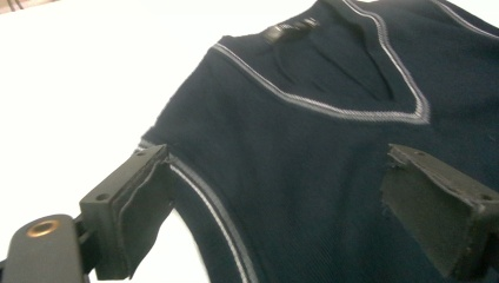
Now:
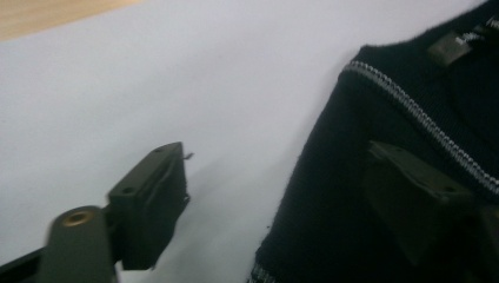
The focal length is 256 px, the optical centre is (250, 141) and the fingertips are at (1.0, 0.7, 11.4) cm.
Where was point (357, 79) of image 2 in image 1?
[215, 54]
